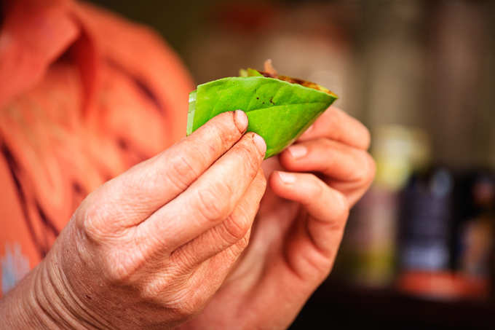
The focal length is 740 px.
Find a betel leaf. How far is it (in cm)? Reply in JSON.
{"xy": [261, 105], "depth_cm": 42.2}
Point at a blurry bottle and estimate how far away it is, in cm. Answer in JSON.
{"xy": [381, 208], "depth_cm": 93.2}
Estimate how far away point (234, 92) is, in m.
0.414
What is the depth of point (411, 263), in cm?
84.6
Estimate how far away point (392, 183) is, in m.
0.951
